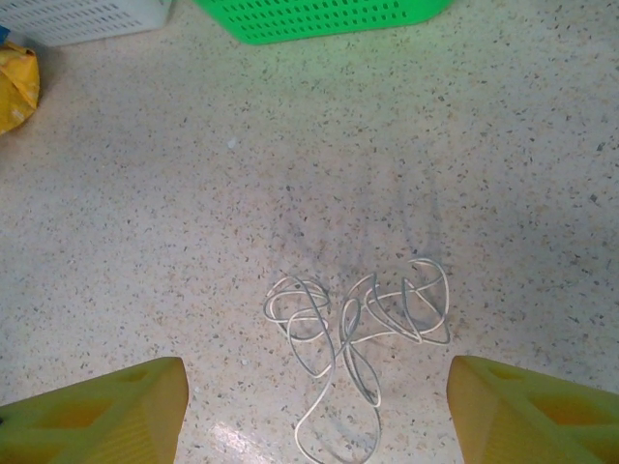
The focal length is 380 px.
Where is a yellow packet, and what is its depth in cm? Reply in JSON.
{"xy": [17, 62], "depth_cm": 40.8}
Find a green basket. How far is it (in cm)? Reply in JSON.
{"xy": [256, 21], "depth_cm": 29.3}
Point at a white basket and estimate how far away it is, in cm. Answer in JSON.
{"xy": [54, 23], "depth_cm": 39.7}
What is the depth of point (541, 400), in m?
0.071
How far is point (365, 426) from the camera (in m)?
0.216
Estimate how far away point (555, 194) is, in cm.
21.5
